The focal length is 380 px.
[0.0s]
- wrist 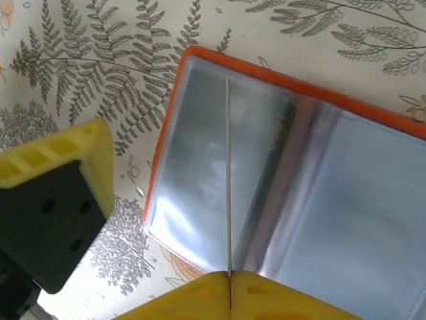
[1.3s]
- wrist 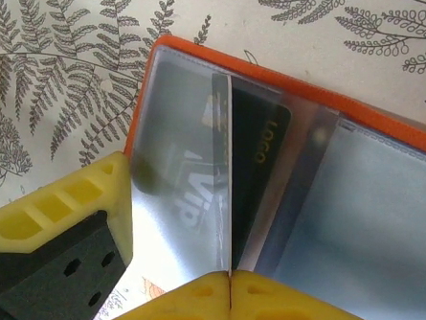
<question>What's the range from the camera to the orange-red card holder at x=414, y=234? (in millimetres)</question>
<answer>107 millimetres</answer>
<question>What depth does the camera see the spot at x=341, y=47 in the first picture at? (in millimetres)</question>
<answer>144 millimetres</answer>
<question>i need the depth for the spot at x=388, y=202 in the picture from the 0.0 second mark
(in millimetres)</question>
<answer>144 millimetres</answer>
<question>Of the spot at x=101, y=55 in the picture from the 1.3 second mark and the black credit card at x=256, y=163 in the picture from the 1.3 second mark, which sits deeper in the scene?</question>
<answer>the spot at x=101, y=55 in the picture from the 1.3 second mark</answer>
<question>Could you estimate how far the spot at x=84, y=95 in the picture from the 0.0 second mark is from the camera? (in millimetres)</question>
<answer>217 millimetres</answer>
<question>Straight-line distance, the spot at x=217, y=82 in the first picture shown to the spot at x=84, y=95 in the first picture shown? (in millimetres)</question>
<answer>92 millimetres</answer>
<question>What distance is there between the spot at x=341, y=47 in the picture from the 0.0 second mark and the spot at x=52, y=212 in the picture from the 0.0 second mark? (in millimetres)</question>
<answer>124 millimetres</answer>
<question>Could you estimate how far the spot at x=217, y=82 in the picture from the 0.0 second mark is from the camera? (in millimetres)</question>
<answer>165 millimetres</answer>
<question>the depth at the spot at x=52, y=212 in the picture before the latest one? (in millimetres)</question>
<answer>130 millimetres</answer>
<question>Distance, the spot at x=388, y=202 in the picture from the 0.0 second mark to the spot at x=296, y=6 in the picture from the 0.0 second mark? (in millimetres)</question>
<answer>87 millimetres</answer>
